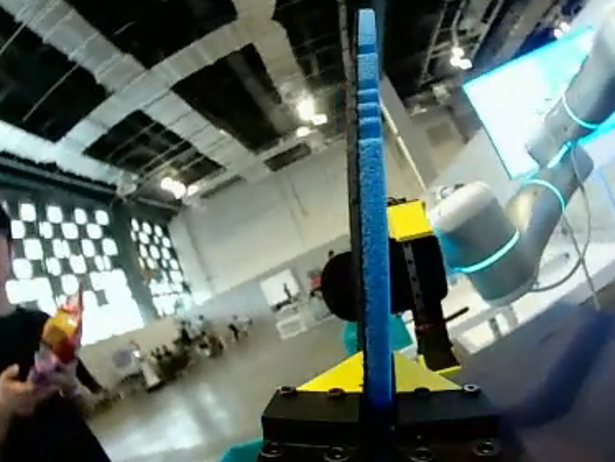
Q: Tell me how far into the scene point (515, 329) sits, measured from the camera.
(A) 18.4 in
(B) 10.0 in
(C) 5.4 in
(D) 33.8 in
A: D
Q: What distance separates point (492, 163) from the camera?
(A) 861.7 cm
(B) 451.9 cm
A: B
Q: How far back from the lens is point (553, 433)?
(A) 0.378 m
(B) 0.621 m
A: A
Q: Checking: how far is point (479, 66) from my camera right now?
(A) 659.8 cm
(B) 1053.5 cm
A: A
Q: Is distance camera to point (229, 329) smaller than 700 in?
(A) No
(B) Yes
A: B
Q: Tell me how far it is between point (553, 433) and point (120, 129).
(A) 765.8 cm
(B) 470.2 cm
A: A
